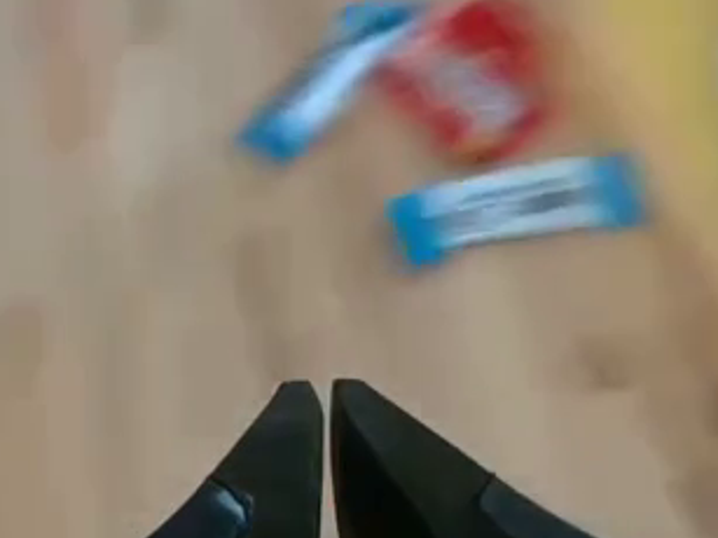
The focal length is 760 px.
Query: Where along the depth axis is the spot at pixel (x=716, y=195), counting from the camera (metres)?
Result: 0.327 metres
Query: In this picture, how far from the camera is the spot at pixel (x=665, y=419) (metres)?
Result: 0.291 metres
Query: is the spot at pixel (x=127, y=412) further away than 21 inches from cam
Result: no
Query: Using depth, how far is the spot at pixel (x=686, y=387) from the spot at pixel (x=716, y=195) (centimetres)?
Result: 8.3 centimetres
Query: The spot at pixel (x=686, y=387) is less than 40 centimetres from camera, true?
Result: yes
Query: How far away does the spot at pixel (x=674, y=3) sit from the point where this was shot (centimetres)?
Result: 37.0 centimetres
